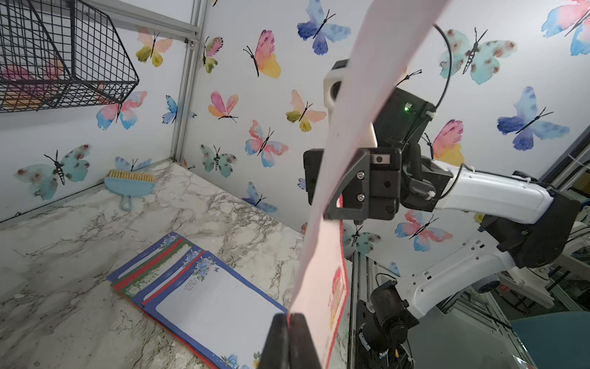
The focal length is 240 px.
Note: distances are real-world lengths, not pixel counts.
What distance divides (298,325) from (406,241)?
82.5 cm

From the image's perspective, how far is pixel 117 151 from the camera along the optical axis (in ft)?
2.101

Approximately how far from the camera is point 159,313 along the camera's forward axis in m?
0.425

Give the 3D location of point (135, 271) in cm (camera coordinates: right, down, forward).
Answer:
(-31.9, 16.2, 47.0)

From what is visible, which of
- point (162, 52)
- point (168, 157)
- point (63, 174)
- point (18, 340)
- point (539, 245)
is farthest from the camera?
point (168, 157)

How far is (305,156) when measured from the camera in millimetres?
255

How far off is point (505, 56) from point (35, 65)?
942 millimetres

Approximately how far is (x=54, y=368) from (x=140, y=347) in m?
0.103

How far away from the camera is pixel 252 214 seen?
781mm

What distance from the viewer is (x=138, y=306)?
1.383 ft

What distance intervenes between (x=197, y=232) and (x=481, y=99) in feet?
2.562

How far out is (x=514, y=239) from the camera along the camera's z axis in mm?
405

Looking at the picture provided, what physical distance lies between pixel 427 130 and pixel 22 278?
90.7cm

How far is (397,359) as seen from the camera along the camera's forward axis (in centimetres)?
53.4

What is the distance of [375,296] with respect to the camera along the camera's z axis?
53.0 centimetres

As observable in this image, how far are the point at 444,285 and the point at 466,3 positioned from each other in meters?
0.579

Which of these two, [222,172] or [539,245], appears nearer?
[539,245]

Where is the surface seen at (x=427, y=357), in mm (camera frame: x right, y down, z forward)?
(330, 405, 616)

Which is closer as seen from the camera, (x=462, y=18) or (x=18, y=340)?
(x=18, y=340)

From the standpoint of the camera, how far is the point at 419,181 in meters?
0.306

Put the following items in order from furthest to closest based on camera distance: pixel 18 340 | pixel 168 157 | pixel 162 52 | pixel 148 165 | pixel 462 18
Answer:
pixel 168 157
pixel 148 165
pixel 162 52
pixel 462 18
pixel 18 340

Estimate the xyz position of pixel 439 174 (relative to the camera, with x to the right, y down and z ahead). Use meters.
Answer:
(0.187, -0.011, 0.323)

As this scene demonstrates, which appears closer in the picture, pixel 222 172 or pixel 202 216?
pixel 202 216
